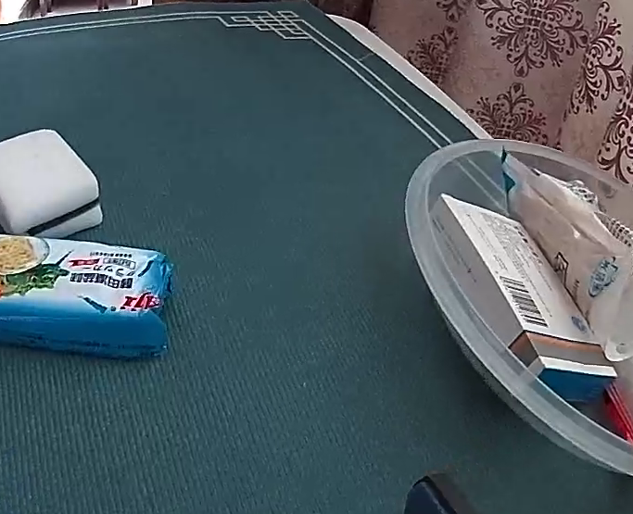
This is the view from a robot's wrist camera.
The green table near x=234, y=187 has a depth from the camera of 30.1 cm.
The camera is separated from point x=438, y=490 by 10.3 cm.
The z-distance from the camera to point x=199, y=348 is 21.8 cm.
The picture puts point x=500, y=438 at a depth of 21.7 cm.
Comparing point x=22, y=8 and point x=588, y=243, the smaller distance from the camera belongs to point x=588, y=243.
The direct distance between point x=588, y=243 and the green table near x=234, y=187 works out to 18.3 cm.
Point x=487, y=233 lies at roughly 25.9 cm from the camera.
